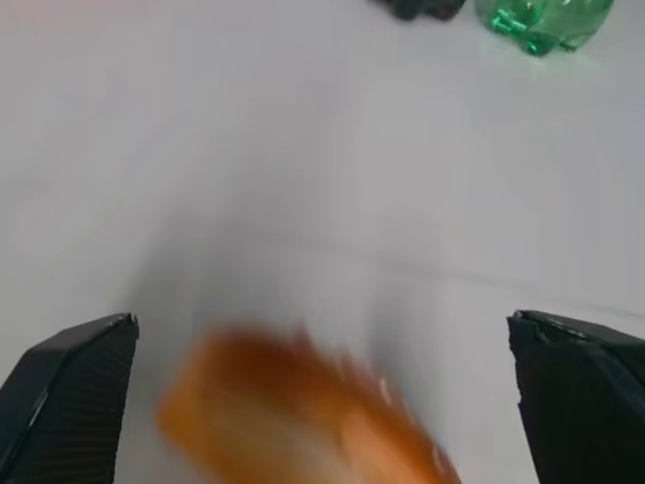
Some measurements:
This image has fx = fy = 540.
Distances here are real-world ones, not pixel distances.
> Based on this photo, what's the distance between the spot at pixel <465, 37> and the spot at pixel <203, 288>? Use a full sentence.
Going straight from the spot at pixel <465, 37> to the spot at pixel <203, 288> covers 241 mm.
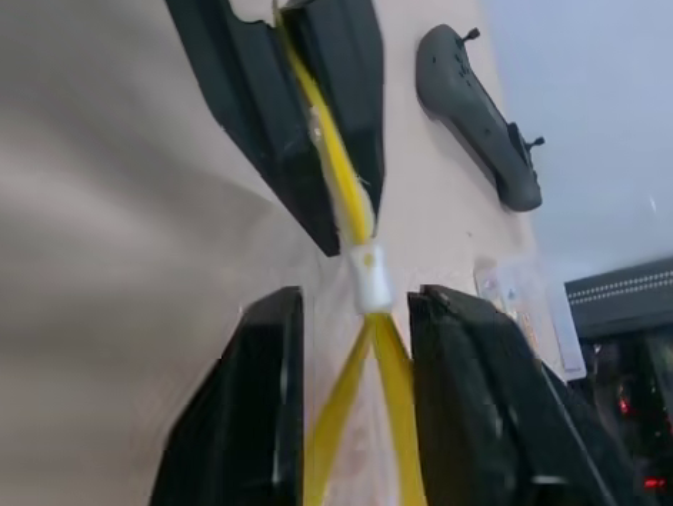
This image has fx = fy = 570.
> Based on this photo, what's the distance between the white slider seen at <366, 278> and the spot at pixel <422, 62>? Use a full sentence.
Going straight from the white slider seen at <366, 278> to the spot at pixel <422, 62> covers 402 mm.
